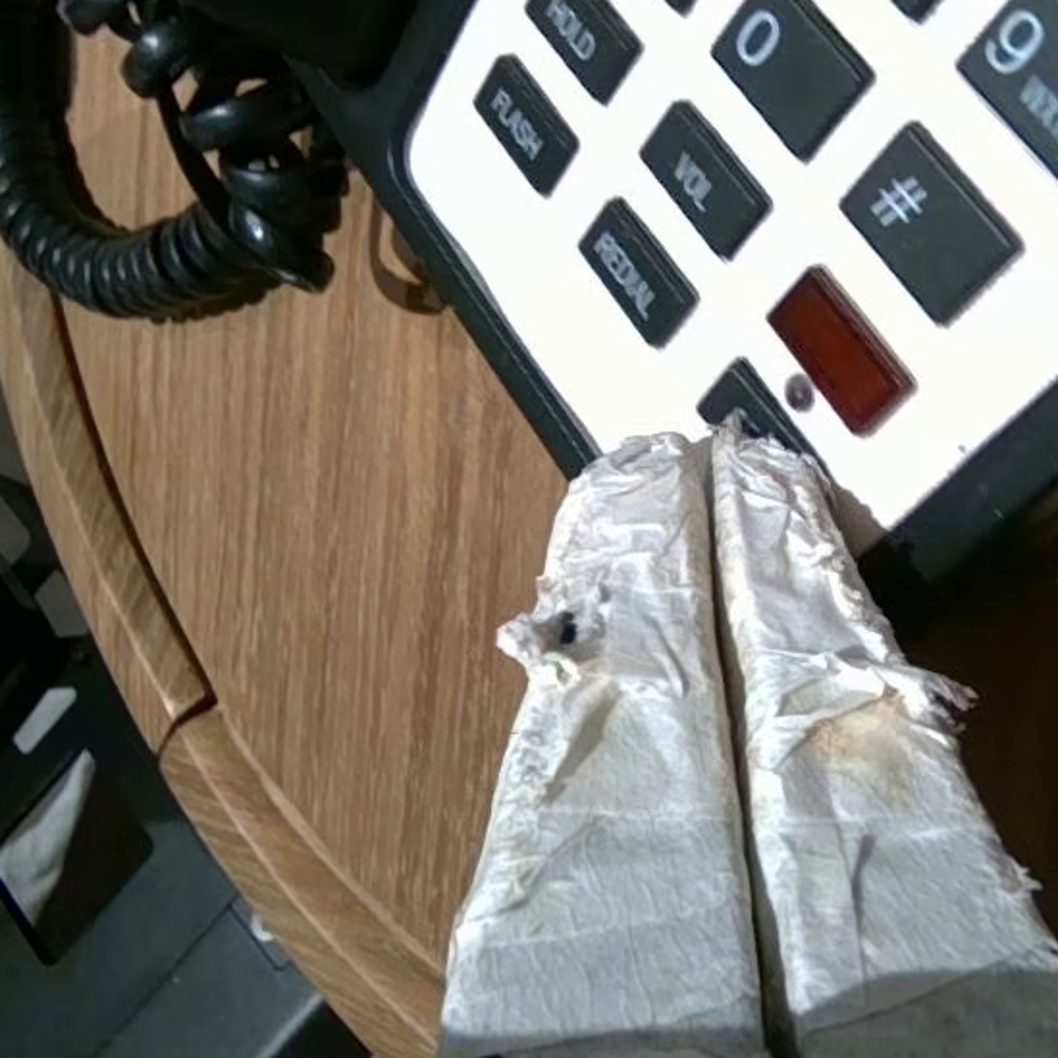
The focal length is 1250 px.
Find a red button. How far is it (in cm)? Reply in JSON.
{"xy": [858, 376], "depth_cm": 11.1}
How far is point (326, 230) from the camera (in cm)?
18.3
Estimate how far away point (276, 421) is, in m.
0.211
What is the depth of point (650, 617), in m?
0.096
